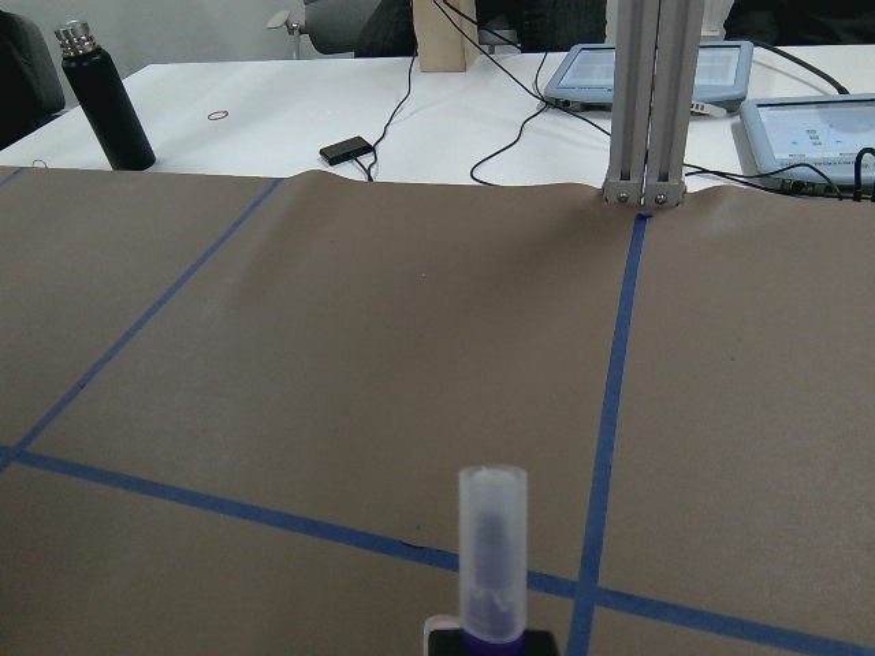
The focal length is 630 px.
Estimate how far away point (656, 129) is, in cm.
52.6
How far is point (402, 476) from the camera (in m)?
0.391
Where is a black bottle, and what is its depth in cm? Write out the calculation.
Position in the image: (89, 69)
Edge pixels: (82, 107), (123, 87)
Apparent span = sqrt((123 - 82)^2 + (107 - 87)^2) = 46 px
Real span: about 6.9 cm
Distance from the camera = focal length * real span / apparent span = 630 * 6.9 / 46 = 94.5 cm
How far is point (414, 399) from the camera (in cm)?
43.8
